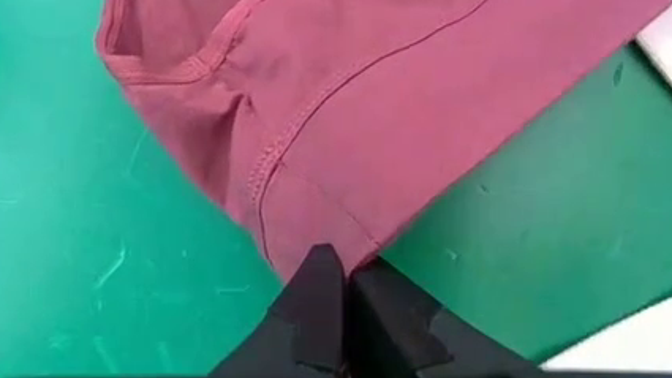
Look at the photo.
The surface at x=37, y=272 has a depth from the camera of 16.5 cm.
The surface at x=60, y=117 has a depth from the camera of 16.7 cm.
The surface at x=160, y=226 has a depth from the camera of 16.2 cm.
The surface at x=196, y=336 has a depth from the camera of 15.8 cm.
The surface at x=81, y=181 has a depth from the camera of 16.5 cm.
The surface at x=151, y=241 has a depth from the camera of 16.2 cm.
